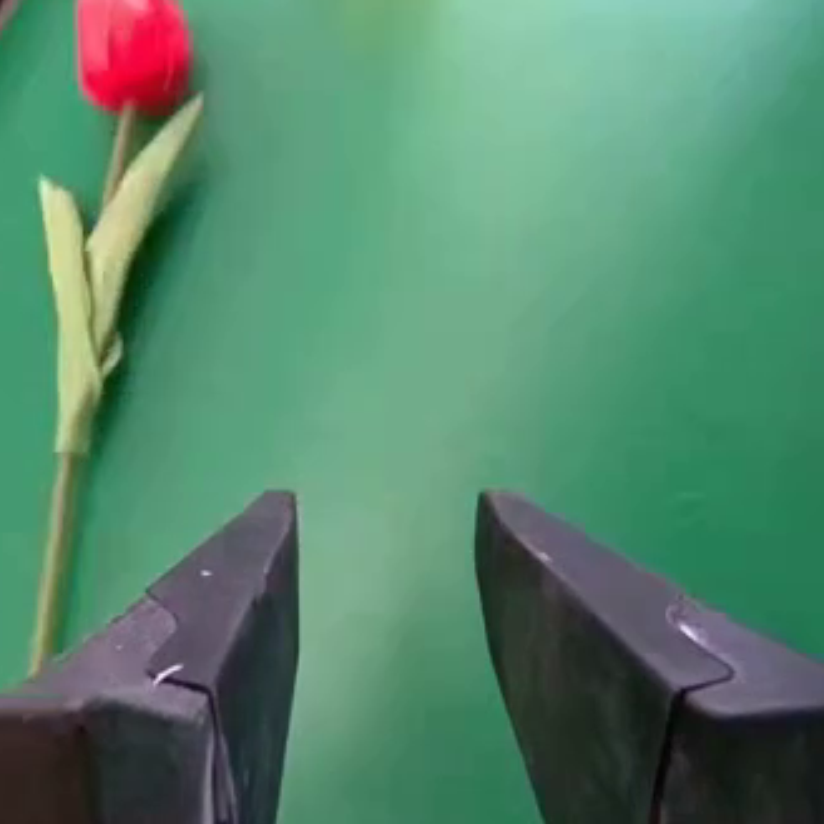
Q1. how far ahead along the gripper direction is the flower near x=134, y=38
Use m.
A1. 0.17 metres or so.

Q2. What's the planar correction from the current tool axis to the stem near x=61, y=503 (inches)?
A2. To line the gripper up with the stem near x=61, y=503 in its own frame, it should move 3 inches to the left and 2 inches down.

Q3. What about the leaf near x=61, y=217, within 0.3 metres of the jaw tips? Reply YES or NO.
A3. YES

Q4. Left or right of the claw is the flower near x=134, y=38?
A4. Left, I think.

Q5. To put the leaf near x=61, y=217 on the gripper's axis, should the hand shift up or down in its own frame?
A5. For pointing at the leaf near x=61, y=217, the required vertical shift in the tool frame is up.

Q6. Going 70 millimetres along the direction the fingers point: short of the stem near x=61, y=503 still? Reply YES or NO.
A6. YES

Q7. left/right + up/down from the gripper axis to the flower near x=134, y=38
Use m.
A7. The gripper should go 0.06 metres to the left and 0.07 metres up.

